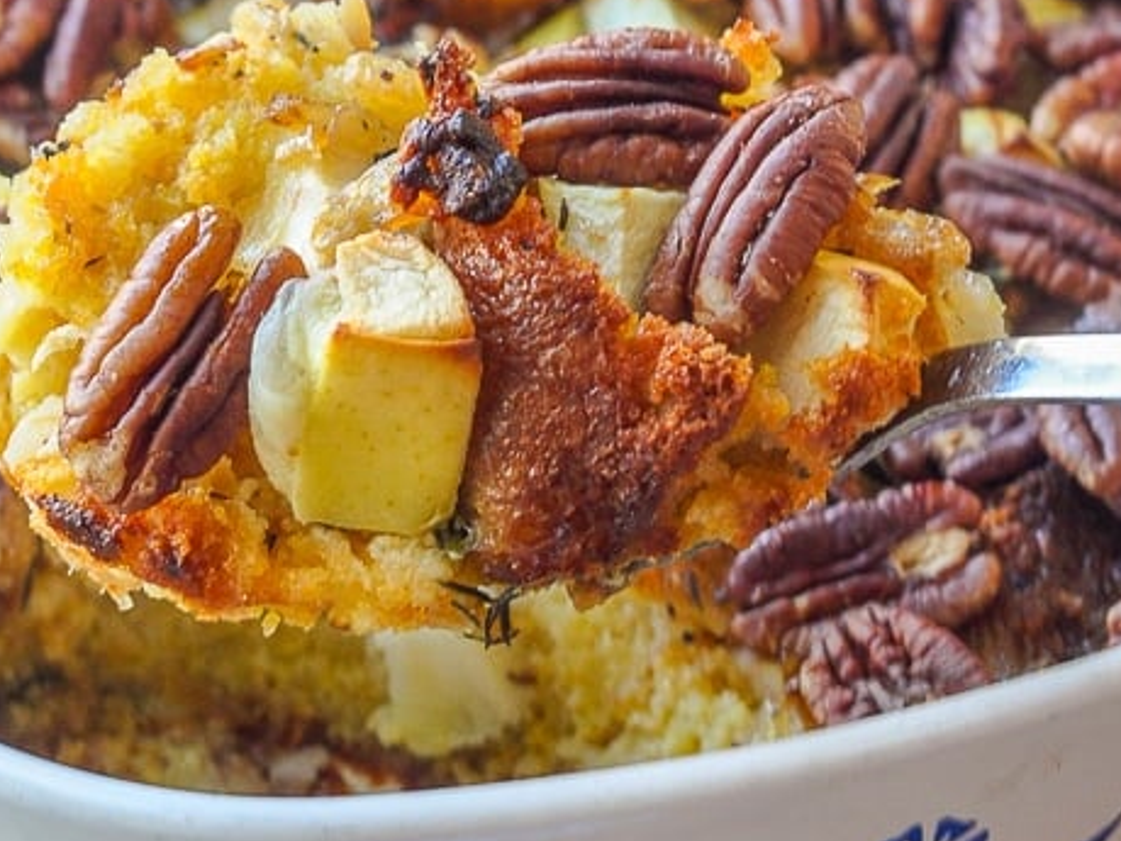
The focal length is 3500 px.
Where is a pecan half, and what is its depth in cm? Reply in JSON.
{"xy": [169, 364], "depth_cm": 32.4}
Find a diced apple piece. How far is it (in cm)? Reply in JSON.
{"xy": [366, 388], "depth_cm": 31.6}
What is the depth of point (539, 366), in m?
0.323
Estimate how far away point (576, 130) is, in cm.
34.5
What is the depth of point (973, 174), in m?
0.410
